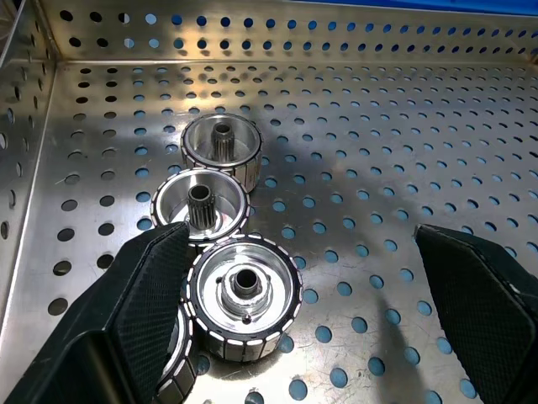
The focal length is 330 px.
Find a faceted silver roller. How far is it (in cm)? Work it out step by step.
Location: (224, 142)
Edge pixels: (184, 129), (260, 161)
Size in the image = √((260 - 184)² + (161 - 129)²) = 82 px
True size ≈ 3.7 cm
Depth = focal length × true size / size in the image = 330 × 3.7 / 82 = 14.9 cm
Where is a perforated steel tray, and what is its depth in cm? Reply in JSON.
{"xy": [395, 115], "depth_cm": 22.3}
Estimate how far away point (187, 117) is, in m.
0.19
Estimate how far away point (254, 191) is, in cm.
16.1
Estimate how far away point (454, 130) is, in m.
0.22
